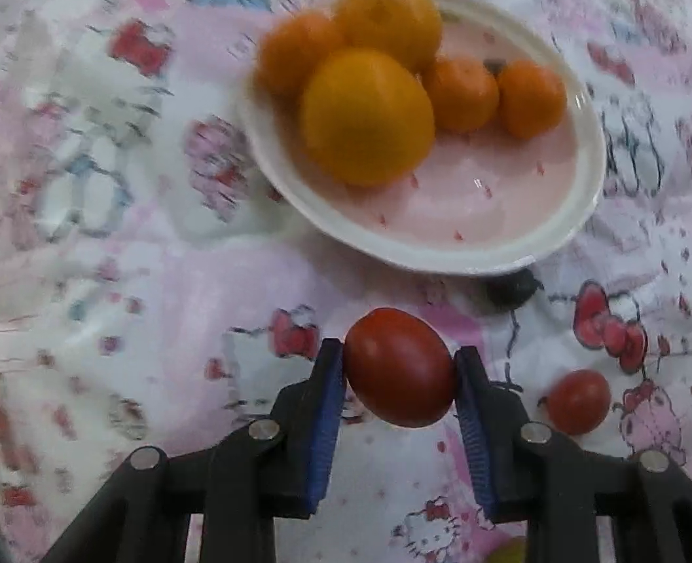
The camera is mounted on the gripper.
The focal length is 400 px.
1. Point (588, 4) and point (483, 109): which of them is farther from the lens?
point (588, 4)
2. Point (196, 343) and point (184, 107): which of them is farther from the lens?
point (184, 107)
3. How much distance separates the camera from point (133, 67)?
6.9 in
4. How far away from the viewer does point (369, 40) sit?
6.8 in
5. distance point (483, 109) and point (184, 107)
6.0 in
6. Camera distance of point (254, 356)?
6.3 in
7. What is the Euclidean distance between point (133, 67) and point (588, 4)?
14.2 in
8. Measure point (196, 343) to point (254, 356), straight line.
1.0 in
